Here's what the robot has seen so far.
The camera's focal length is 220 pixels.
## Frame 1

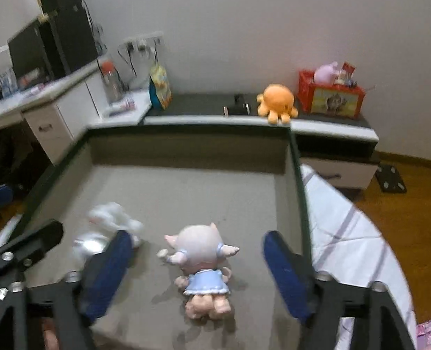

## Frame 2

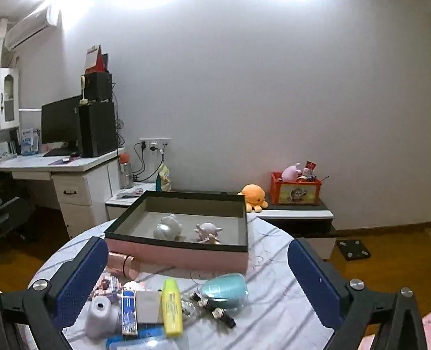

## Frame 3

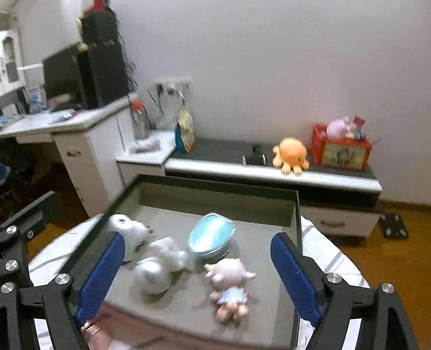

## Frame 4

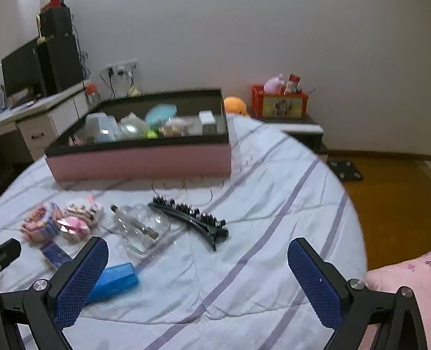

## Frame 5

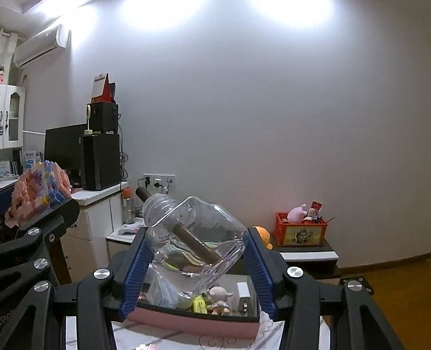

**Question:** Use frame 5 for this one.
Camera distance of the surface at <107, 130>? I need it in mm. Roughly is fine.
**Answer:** About 1272 mm

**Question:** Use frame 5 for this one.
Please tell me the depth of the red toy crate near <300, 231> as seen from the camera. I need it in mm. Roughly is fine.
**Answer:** About 1238 mm

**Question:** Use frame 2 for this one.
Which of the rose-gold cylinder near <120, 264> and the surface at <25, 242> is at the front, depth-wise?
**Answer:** The rose-gold cylinder near <120, 264>

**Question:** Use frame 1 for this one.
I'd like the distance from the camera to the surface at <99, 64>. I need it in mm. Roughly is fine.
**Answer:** About 966 mm

